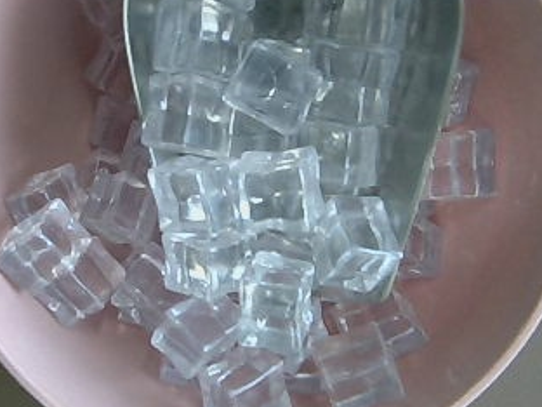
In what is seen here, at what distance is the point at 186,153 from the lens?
25.6cm

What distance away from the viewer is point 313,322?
27.8 centimetres

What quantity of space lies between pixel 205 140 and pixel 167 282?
0.163 feet

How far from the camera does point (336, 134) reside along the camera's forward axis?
0.257m

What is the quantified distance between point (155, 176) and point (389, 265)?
0.079m

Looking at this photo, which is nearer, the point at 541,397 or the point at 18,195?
the point at 18,195

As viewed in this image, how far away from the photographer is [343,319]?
29.1 centimetres

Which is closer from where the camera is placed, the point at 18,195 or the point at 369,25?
the point at 369,25

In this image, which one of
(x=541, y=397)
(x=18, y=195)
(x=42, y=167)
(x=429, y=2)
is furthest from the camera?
(x=541, y=397)

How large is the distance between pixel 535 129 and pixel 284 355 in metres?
0.111

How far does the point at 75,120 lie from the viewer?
316 millimetres

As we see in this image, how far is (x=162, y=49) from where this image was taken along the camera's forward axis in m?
0.253

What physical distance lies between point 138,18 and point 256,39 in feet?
0.125

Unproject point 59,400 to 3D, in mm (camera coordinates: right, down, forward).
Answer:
(-67, 63, 249)

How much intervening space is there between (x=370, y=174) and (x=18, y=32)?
0.126m

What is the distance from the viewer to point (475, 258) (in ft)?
0.980

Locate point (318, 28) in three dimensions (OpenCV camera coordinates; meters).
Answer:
(0.015, -0.055, 0.255)

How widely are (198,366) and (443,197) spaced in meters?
0.106

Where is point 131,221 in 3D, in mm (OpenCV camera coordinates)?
(-49, 7, 282)

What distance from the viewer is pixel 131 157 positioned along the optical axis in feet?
0.971

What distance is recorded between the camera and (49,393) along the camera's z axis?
247 mm

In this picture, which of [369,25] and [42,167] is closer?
[369,25]

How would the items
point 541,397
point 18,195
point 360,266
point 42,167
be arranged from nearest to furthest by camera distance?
point 360,266
point 18,195
point 42,167
point 541,397
